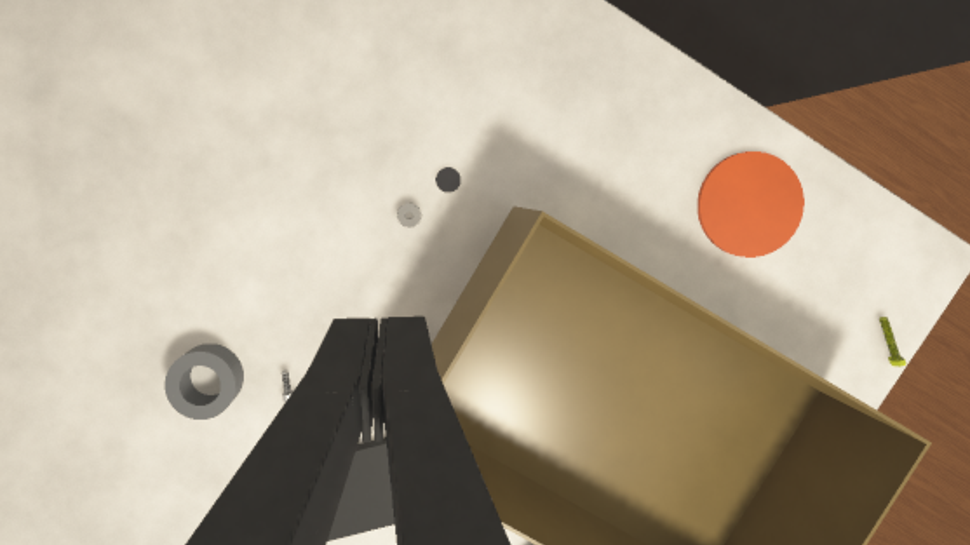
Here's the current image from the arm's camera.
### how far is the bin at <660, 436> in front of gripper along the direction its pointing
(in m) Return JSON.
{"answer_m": 0.213}

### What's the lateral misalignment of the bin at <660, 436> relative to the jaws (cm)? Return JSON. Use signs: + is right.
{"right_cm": 21.5}

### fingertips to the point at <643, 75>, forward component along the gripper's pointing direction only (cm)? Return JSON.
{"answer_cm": 28.6}

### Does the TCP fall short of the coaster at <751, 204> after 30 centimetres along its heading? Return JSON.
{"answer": false}

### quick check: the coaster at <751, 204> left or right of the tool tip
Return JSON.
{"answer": "right"}

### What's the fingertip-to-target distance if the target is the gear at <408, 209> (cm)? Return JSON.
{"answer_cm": 25.5}

